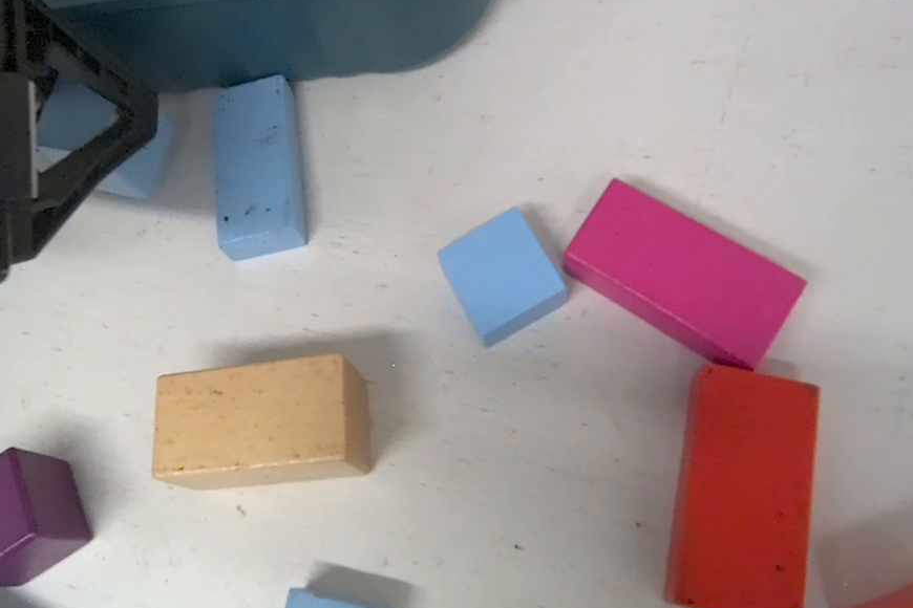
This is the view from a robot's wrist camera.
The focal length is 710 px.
Question: To drag a selection box from the center of the small cube at (502,273) to the center of the short brick at (258,166) in top-origin pixel coordinates, would the y displacement be negative or positive?
Answer: negative

Question: Working up from the photo's lower edge, would the wood brick at (258,422) be met sooner than the short brick at (258,166)?
Answer: yes

Question: Which way, right or left in the camera view, would the short brick at (258,166) need to slide to close the horizontal gap with the larger red blocks at (744,498)?
Answer: right

Question: Rotating the picture 90 degrees counterclockwise, which would sit farther left, the pink brick at (683,273) or the wood brick at (258,422)?
Answer: the pink brick

Question: Sweeping your gaze from the left side of the picture, which of the pink brick at (683,273) or the short brick at (258,166) would you notice later?
Answer: the pink brick

Question: If the box drawn around the purple cube at (12,516) is expanded until it covers the small cube at (502,273) too, which vertical edge of the box stays where it was, the left or right one?
Answer: left

